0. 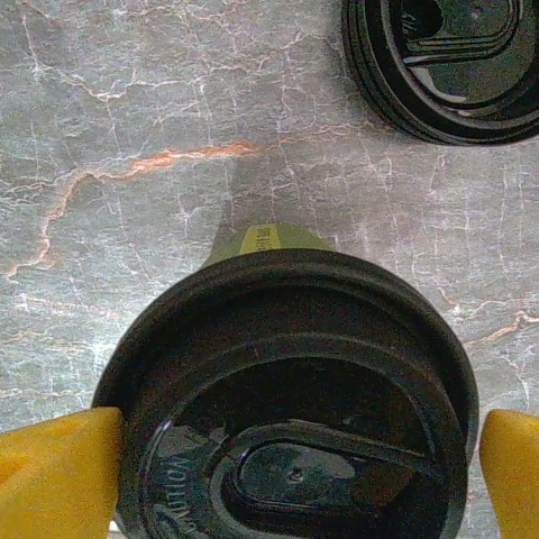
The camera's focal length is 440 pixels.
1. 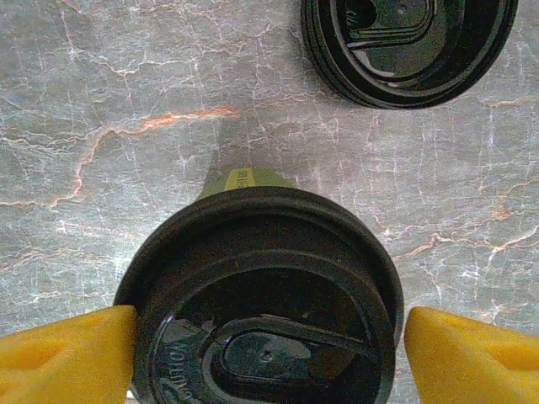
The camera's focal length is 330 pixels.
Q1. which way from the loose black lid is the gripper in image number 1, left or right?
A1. Left.

